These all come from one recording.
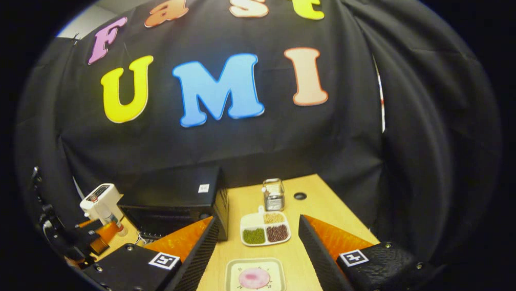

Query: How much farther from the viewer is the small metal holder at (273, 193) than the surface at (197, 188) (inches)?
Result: 5 inches
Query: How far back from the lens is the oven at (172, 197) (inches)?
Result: 16 inches
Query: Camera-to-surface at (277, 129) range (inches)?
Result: 27 inches
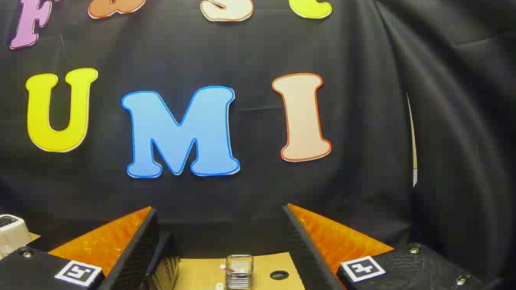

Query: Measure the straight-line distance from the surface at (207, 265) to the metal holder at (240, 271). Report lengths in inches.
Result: 7 inches
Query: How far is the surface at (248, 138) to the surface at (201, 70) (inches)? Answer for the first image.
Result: 15 inches
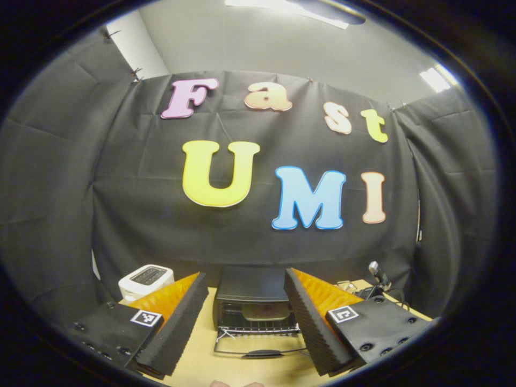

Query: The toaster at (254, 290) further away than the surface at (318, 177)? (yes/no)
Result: no
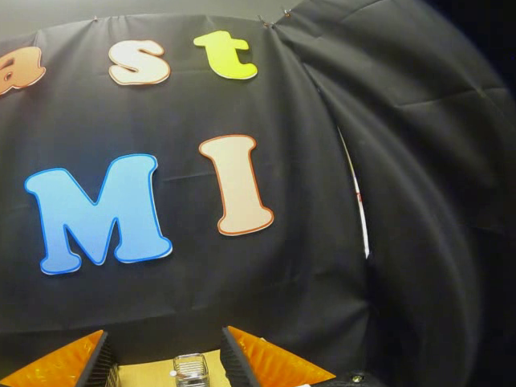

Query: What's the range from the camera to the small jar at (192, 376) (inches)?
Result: 16 inches
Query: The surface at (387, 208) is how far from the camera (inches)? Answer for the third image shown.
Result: 32 inches
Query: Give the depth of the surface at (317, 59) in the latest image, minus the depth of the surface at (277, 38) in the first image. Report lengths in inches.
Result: 11 inches
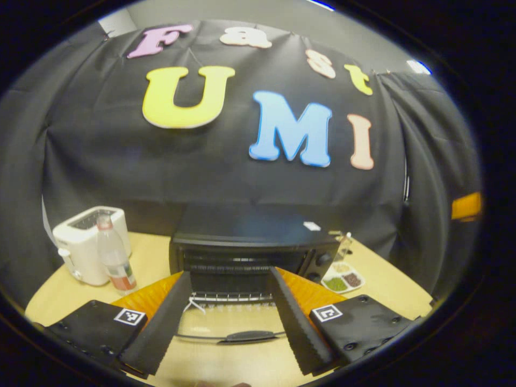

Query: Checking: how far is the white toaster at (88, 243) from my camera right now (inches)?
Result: 9 inches
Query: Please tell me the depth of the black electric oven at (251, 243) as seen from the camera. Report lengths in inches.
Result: 11 inches
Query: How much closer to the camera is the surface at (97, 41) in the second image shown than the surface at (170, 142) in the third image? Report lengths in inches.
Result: 5 inches
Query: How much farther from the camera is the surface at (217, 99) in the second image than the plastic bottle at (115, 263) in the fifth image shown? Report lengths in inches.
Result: 20 inches
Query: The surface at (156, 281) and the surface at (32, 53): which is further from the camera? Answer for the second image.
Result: the surface at (32, 53)
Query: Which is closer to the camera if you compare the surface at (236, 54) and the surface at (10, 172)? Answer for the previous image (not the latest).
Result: the surface at (10, 172)
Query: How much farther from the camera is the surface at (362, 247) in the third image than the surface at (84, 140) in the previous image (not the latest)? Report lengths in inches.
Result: 10 inches
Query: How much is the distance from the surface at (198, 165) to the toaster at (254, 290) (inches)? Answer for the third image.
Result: 25 inches
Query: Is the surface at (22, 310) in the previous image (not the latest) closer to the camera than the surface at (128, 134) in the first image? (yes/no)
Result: yes
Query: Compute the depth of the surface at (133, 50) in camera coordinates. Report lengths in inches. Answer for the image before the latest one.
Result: 26 inches
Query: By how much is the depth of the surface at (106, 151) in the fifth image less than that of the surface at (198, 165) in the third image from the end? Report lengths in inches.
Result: 13 inches
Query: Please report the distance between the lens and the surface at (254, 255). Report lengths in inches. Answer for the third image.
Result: 29 inches
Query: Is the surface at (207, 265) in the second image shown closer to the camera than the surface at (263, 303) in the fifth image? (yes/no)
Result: no
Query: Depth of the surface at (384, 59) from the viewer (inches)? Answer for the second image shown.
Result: 31 inches
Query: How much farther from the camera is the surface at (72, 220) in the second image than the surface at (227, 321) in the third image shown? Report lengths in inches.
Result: 10 inches
